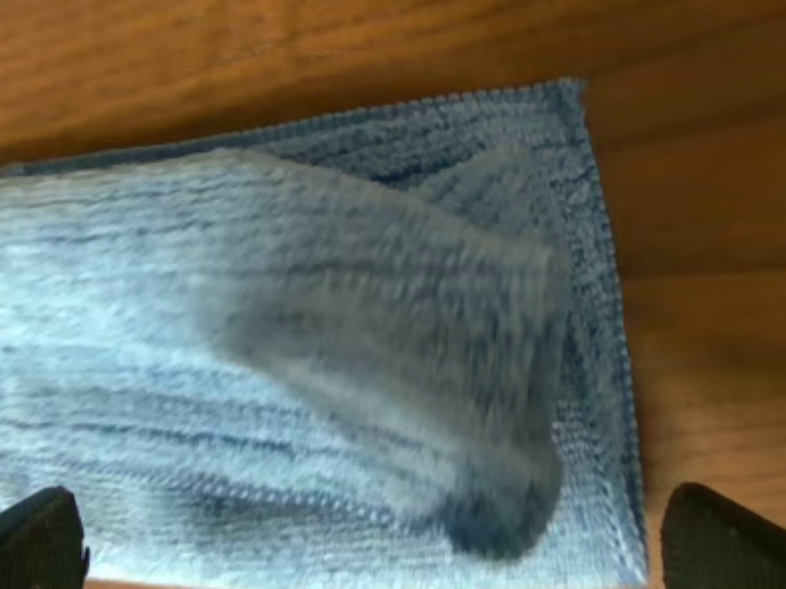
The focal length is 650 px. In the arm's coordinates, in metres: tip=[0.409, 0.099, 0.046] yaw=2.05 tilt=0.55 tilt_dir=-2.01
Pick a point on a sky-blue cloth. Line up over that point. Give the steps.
Sky-blue cloth: at (264, 332)
Going straight down, the gripper lands at: (421, 479)
Error right in the picture ≈ -0.032 m
Error up in the picture ≈ 0.028 m
Picture right, in the arm's axes = (cos(yaw), sin(yaw)) = (cos(2.05), sin(2.05)) = (-0.461, 0.887)
Picture up, in the arm's axes = (-sin(yaw), cos(yaw)) = (-0.887, -0.461)
Move = error right × picture right + error up × picture up = -0.032 × (-0.461, 0.887) + 0.028 × (-0.887, -0.461) = (-0.010, -0.041) m
Target = tip + move = (0.409, 0.099) + (-0.010, -0.041) = (0.399, 0.058) m
Length of the move = √((-0.010)² + (-0.041)²) = 0.042 m
Lined up before the move (within 0.02 m)? 0.042 ≥ 0.02, so no
